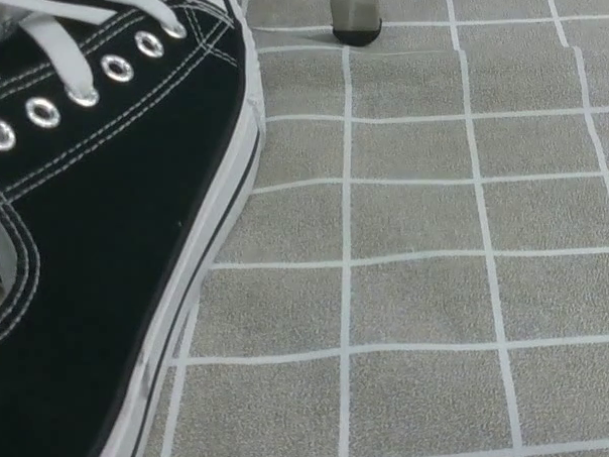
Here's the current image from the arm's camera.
Not the pixel distance, the real one: how far is the surface at <124, 172> from the surface at <52, 62>? Give it in millimeters. Just the number.
=> 39
In this picture, how far from the camera is the surface at <52, 62>? Give it in millimeters. Just the number.
=> 281
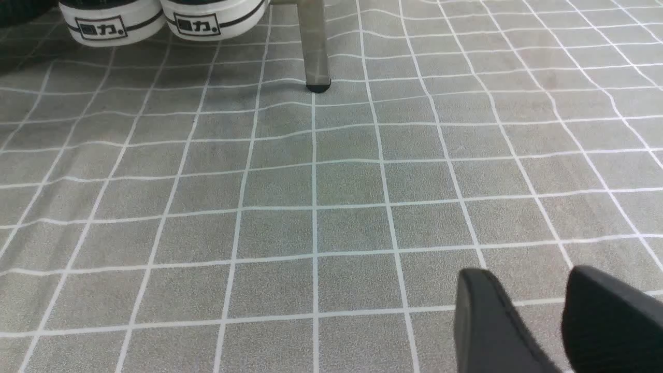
Not the pixel distance, the real one: how far is the surface at <553, 198> from the surface at <193, 64>? Give it in millimeters. Just the number.
=> 326
In this picture, how far from the camera is the surface at <526, 139>? Give it in millimeters. Just the number.
=> 344
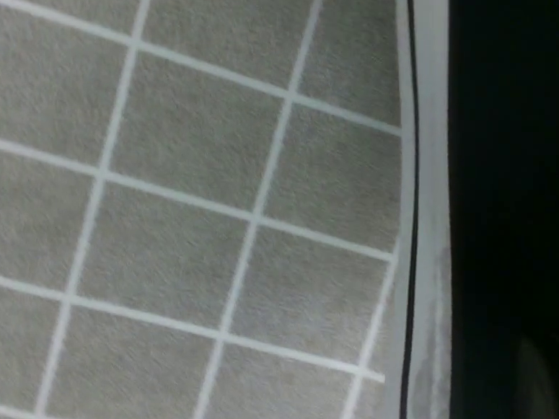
Not the pixel distance, the real one: how far is the surface at <88, 410> from the surface at <280, 65>? Give it in millimeters. Just the number.
=> 121
In this picture, how far from the camera is the surface at <385, 65>? Give it in millimeters. Just the number.
=> 199
